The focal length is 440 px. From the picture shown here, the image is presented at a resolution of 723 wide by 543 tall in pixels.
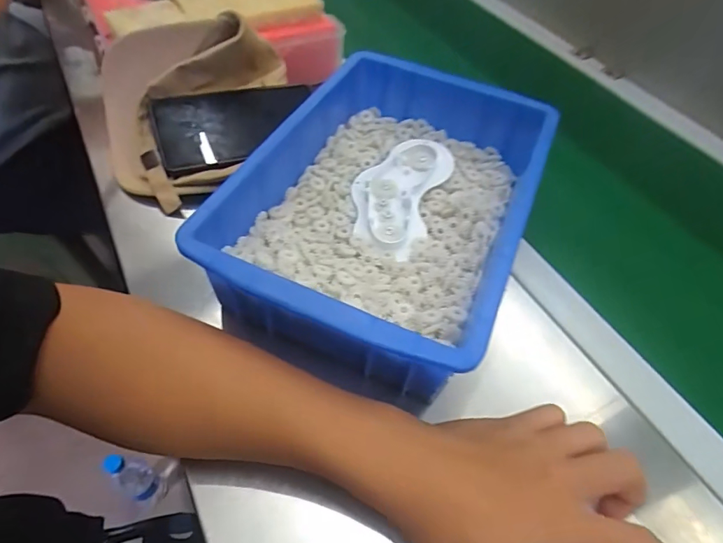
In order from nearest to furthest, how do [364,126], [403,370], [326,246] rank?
[403,370] → [326,246] → [364,126]

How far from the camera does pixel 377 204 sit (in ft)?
1.284

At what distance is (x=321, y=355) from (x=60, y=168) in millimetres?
594

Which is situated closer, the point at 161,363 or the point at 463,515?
the point at 463,515

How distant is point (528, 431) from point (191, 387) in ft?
0.678

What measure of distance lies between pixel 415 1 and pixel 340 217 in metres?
0.773

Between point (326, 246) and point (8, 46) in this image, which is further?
point (8, 46)

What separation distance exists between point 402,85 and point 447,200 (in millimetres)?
138

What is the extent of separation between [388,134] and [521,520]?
359 millimetres

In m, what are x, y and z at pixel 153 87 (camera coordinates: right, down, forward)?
(-0.200, -0.177, 0.419)

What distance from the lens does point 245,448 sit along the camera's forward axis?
25.5 cm

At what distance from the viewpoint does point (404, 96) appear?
0.451m

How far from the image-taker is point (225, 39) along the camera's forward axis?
1.355ft

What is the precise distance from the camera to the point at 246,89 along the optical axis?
45.8 cm

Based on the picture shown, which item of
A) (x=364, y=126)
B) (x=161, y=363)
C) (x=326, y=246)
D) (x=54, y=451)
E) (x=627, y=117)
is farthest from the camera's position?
(x=54, y=451)

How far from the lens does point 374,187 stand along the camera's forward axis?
0.397 meters

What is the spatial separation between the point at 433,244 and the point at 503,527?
8.40 inches

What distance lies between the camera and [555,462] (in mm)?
255

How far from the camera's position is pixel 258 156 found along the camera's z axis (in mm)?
332

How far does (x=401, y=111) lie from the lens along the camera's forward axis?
0.463 m

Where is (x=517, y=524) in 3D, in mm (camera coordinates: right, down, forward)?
(80, 130, 225)

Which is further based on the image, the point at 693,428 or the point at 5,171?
the point at 5,171

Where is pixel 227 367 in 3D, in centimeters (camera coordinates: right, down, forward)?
(-7.9, 5.6, 25.7)
